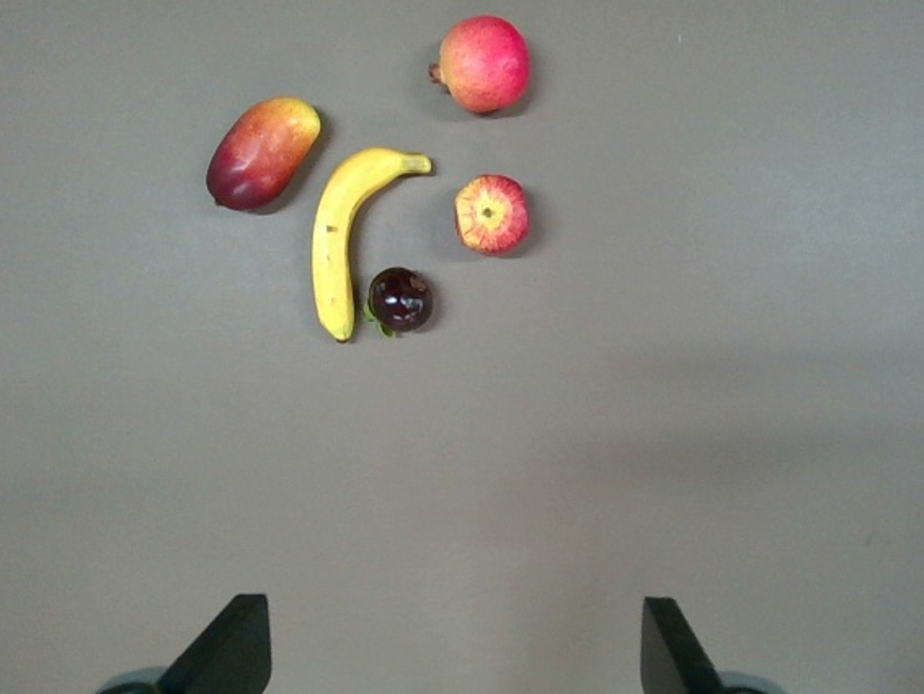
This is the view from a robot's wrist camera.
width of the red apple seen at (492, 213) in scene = 6.1 centimetres
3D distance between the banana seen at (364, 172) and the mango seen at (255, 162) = 9.5 centimetres
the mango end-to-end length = 11.4 centimetres
